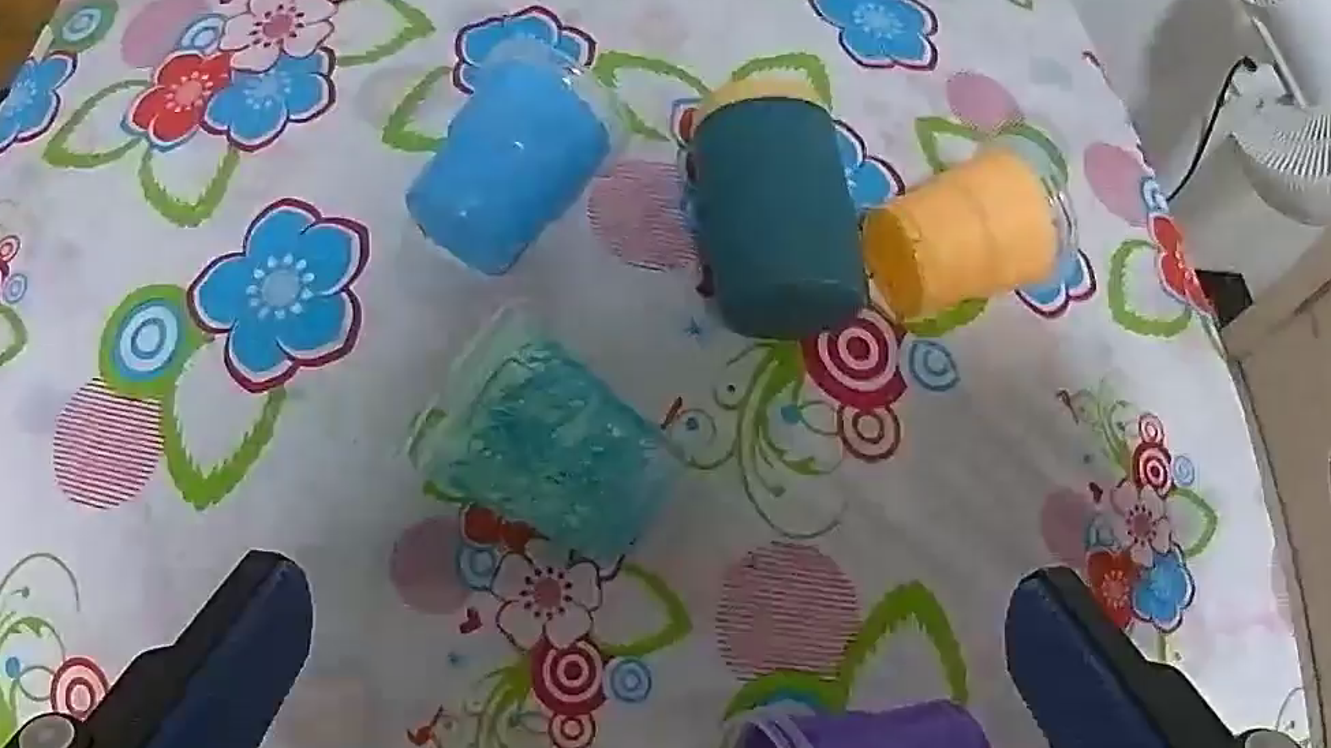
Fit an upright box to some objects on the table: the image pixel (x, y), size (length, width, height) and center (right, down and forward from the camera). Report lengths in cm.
- blue plastic cup: [533, 131]; [8.0, 6.1, 6.7]; [-6.5, -8.1, 34.3] cm

